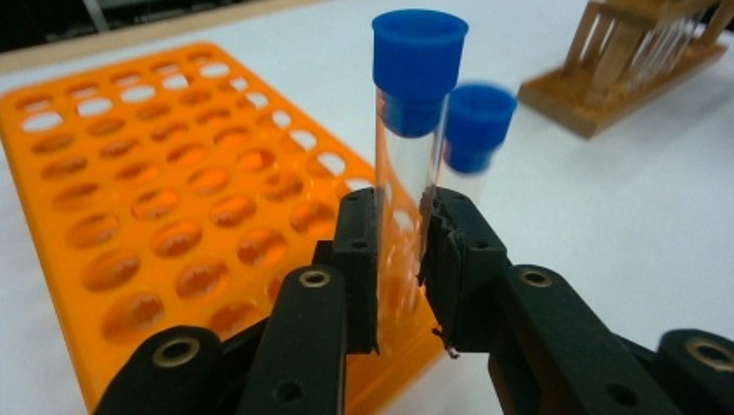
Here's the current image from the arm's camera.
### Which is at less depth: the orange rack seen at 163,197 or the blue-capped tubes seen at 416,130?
The blue-capped tubes.

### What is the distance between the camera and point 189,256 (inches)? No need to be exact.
5in.

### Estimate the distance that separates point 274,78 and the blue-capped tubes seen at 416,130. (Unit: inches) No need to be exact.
11in.

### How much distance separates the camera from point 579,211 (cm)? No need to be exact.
22cm.

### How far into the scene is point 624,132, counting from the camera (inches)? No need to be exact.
11in.

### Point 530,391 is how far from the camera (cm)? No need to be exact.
6cm.

